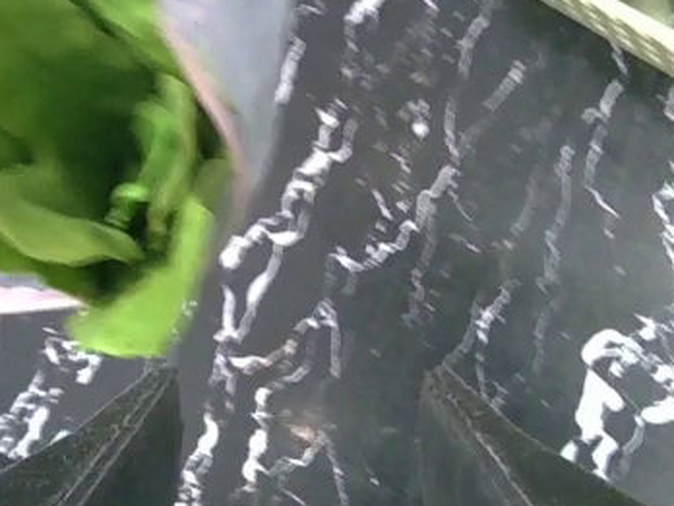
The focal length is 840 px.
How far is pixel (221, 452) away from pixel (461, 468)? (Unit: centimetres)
Looks like 39.2 centimetres.

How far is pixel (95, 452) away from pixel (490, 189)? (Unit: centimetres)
Looks like 34.7 centimetres.

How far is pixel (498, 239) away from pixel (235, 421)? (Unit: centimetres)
Looks like 18.1 centimetres.

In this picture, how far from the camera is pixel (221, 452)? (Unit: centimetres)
Roughly 47.6 centimetres from the viewpoint.

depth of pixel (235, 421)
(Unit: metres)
About 0.475 metres.

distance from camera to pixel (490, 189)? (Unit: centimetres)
42.6 centimetres or so.

